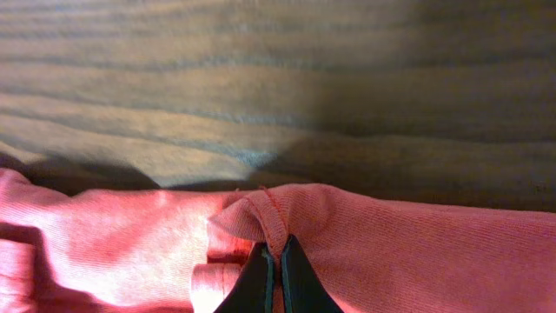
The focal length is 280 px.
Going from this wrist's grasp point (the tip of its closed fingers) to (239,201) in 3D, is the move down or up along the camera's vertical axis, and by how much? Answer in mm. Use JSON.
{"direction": "up", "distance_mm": 18}

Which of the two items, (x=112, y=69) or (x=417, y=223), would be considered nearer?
(x=417, y=223)

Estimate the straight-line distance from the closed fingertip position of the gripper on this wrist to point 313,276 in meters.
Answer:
0.030

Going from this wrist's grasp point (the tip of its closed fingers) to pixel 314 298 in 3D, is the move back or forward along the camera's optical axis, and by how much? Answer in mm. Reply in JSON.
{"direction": "back", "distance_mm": 37}

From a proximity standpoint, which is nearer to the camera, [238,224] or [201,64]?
[238,224]

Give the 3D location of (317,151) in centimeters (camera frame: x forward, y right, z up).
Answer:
(11.8, 1.8, 0.1)

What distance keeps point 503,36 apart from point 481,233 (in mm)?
72

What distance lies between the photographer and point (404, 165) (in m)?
0.111

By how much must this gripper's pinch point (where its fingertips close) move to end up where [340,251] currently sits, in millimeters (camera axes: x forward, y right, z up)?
(10, 25, -1)

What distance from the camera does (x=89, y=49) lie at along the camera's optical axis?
0.139 meters

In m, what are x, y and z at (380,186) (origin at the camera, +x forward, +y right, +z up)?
(0.113, 0.043, -0.013)

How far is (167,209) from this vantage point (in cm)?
11.8

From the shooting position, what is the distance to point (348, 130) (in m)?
0.115

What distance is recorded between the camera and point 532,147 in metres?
0.102

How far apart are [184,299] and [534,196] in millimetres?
142

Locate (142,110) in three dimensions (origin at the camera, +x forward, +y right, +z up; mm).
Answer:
(134, -63, 21)

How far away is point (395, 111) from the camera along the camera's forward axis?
111mm

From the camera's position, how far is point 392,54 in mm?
111

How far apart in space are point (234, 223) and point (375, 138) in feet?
0.211

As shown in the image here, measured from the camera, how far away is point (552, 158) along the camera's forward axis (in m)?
0.101

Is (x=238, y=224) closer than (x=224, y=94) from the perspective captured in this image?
Yes

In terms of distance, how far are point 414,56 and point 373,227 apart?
6.7cm

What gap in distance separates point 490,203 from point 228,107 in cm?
11.1

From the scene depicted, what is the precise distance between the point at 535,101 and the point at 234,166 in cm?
11.8

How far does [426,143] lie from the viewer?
10.9 centimetres
